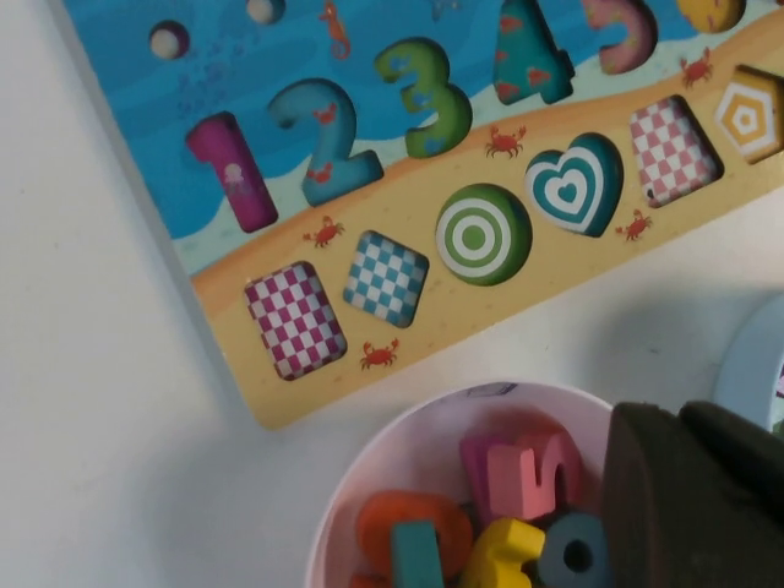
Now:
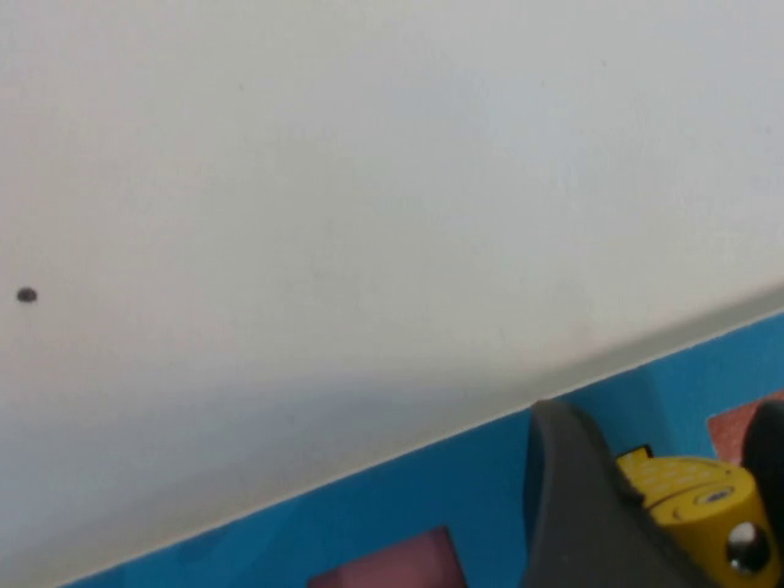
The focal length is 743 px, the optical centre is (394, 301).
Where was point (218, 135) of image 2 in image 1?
out of view
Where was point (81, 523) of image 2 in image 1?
out of view
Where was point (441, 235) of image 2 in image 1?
out of view
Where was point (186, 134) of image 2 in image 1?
out of view
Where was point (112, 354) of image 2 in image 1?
out of view
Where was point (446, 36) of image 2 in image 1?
out of view
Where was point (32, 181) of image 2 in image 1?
out of view
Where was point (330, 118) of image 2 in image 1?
out of view
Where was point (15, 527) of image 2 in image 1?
out of view
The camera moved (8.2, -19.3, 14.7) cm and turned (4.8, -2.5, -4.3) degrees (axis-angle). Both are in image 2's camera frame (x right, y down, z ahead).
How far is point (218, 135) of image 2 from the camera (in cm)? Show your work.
Same point in image 1: out of view, so can't triangulate
Depth ≈ 15.1 cm
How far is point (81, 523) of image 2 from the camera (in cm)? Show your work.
Same point in image 1: out of view, so can't triangulate
Depth ≈ 13.7 cm
